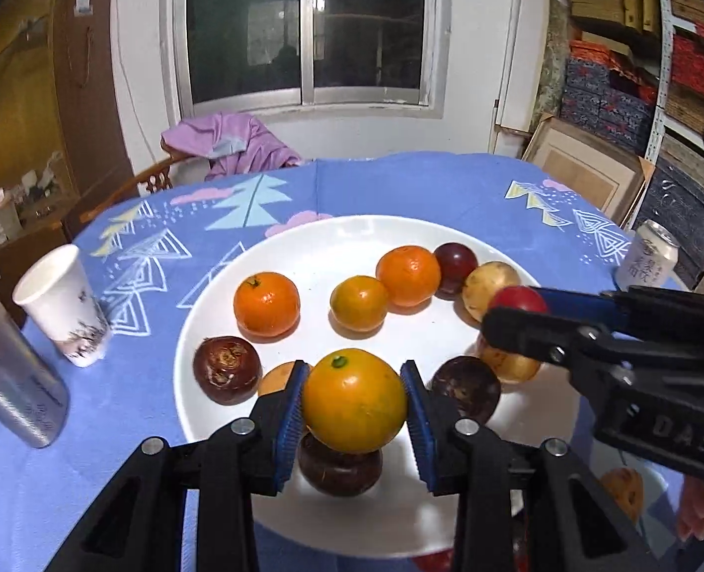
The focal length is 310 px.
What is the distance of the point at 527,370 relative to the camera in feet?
0.485

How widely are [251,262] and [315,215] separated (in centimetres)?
12.6

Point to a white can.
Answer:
[647, 255]

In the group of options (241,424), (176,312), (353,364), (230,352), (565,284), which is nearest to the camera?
(241,424)

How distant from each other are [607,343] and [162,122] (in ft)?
4.631

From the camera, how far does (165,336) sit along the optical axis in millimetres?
210

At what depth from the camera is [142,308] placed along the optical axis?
0.761ft

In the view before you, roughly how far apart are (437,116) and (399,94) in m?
0.204

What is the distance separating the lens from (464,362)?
0.528 ft

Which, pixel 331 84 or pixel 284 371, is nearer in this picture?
pixel 284 371

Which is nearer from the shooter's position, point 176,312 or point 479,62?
point 176,312

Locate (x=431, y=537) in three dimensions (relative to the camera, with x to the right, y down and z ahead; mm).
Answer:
(33, 104, 91)

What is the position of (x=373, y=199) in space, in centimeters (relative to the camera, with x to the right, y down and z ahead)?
(2.7, -10.9, 37.1)

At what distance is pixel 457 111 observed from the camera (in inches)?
46.74

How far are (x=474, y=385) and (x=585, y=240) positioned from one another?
34.0 cm

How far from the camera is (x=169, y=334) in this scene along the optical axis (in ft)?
0.698

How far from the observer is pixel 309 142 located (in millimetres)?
1186

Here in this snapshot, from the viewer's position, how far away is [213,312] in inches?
7.71
